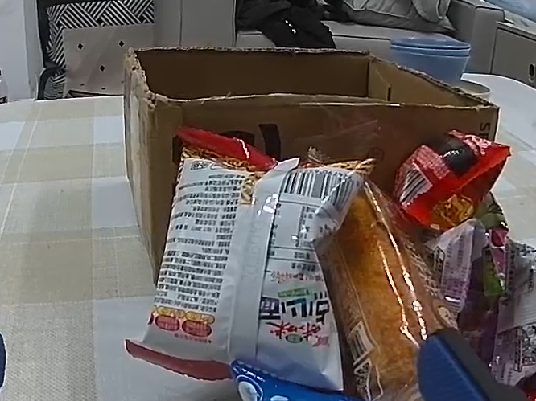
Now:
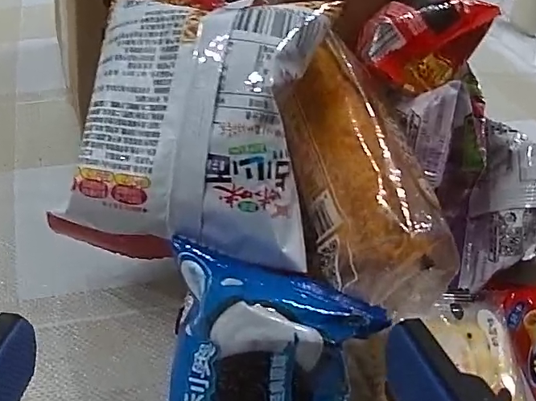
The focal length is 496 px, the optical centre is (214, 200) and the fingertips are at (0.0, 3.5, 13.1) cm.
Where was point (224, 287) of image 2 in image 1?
out of view
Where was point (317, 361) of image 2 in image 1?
out of view
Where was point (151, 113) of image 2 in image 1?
[215, 263]
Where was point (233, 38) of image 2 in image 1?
[281, 200]
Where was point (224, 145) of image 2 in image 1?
[274, 289]
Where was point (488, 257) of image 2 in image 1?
[513, 368]
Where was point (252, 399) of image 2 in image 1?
out of view
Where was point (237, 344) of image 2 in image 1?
out of view
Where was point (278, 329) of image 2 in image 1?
out of view
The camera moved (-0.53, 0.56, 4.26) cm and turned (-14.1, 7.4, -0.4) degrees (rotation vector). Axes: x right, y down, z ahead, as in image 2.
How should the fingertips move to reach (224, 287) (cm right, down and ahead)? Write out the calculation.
Match in image 1: out of view, so can't triangulate
Estimated depth: about 16.1 cm
Right of the camera = (x - centre x) * depth / focal length = (224 - 214) * 16.1 / 496 = 0.3 cm
Down from the camera = (y - centre y) * depth / focal length = (287 - 200) * 16.1 / 496 = 2.8 cm
From the fingertips = (right, down, depth) - fingertips = (0.3, 2.8, 16.1) - (0.0, 3.5, 13.1) = (0.3, -0.7, 3.0) cm
If I closed now, would that point be between the fingertips? no
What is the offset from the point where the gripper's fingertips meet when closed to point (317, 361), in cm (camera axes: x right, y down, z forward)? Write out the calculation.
Match in image 1: out of view, so can't triangulate
Estimated depth: about 15.8 cm
Right of the camera: about 3.5 cm
Down from the camera: about 5.4 cm
From the fingertips = (right, down, depth) - fingertips = (3.5, 5.4, 15.8) - (0.0, 3.5, 13.1) = (3.5, 1.9, 2.7) cm
If I closed now, would that point be between the fingertips? no
